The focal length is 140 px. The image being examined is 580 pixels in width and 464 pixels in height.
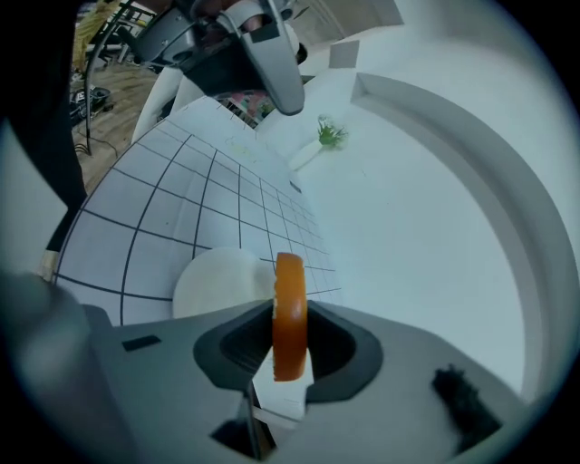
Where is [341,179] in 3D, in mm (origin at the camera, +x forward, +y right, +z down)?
(582, 230, -232)

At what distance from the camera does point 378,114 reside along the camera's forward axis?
521mm

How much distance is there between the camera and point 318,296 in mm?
327

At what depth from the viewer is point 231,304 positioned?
14.7 cm

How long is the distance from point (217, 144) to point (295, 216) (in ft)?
1.013

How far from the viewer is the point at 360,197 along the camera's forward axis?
1.652 feet

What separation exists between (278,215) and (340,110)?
907 mm

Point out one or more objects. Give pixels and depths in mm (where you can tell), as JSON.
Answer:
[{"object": "bread", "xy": [291, 298]}, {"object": "plate", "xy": [217, 283], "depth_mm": 148}]

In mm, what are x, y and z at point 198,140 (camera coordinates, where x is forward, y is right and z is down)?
(236, -203, -198)

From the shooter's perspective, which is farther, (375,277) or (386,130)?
(386,130)

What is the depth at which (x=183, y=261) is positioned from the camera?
133 millimetres

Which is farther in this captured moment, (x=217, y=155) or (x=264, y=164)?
(x=264, y=164)

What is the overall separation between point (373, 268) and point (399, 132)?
0.606 m

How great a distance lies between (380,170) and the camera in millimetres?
471

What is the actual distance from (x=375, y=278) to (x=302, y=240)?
275 mm

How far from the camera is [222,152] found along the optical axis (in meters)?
0.288

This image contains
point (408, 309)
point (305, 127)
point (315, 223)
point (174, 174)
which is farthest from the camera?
point (305, 127)

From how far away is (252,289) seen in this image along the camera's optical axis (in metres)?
0.183
